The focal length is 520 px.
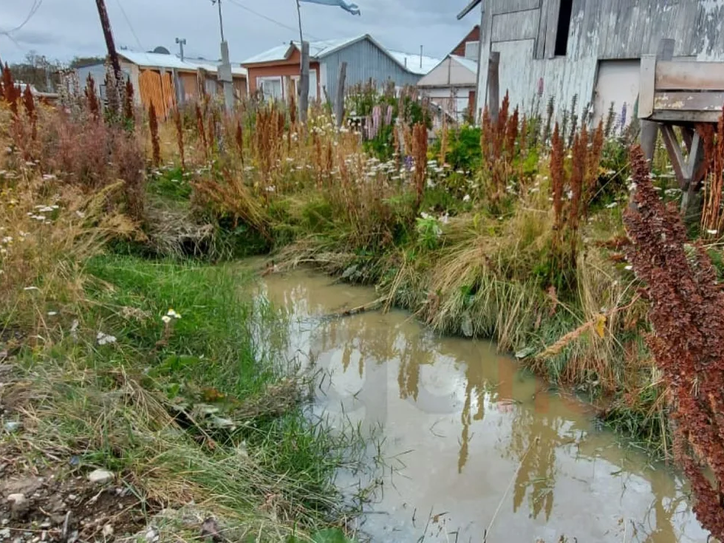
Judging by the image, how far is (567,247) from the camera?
10.6 feet

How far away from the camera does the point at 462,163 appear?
4998mm

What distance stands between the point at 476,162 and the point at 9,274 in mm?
3631

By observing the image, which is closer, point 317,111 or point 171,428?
point 171,428

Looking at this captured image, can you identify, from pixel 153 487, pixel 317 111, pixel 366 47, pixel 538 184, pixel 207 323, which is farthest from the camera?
pixel 366 47

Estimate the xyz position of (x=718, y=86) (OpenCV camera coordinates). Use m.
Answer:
(1.99, -1.04, 2.85)

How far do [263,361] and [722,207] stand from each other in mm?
2903

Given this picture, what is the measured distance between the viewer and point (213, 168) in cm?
540

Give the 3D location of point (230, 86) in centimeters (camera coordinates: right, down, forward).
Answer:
(-235, -330, 929)

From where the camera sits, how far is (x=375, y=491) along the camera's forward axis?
2.10 metres

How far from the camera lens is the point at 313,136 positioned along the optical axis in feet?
20.1

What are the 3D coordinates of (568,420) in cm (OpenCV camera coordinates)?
(105, 76, 261)

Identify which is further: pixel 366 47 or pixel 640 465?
pixel 366 47

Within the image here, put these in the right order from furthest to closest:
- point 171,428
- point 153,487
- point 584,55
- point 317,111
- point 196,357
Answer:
point 584,55, point 317,111, point 196,357, point 171,428, point 153,487

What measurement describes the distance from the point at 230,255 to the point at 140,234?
798 mm

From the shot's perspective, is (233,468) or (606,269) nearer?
(233,468)

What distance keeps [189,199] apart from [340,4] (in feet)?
50.5

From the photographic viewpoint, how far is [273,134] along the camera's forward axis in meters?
5.45

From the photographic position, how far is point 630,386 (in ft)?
8.48

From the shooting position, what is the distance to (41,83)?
25.5 m

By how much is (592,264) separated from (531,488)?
5.11 ft

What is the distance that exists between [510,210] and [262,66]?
21216mm

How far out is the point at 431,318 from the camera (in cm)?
358
